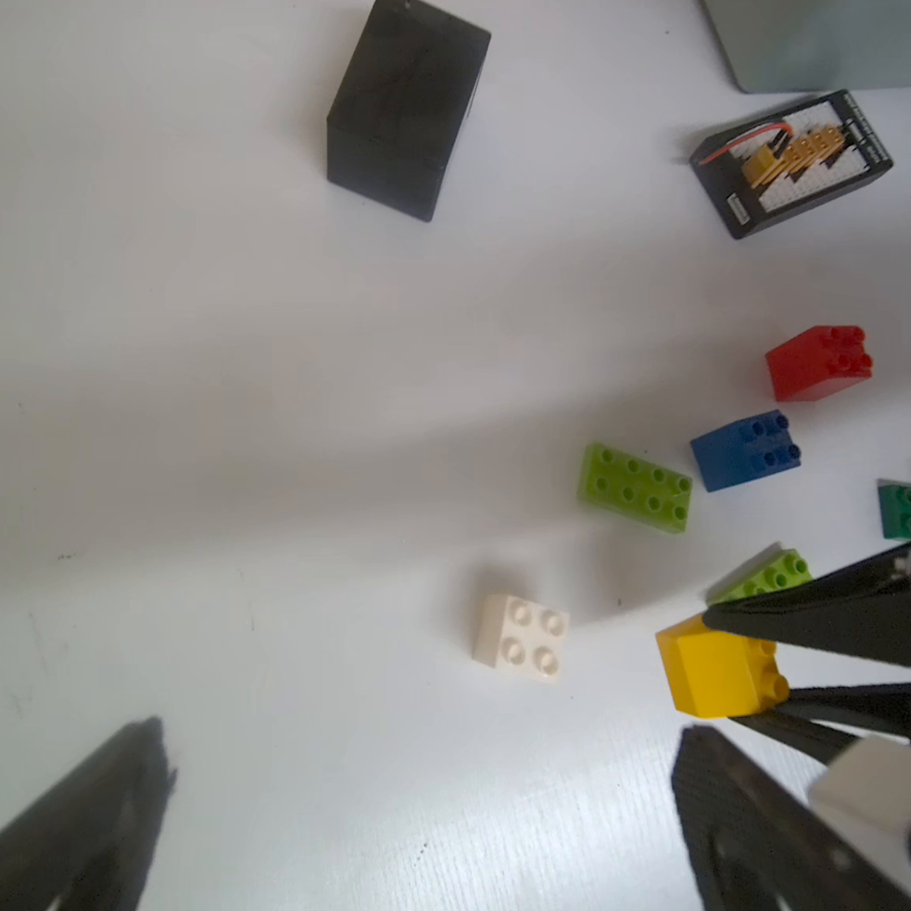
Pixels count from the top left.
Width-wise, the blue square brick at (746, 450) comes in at 3.1cm.
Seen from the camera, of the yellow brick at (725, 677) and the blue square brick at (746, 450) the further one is the blue square brick.
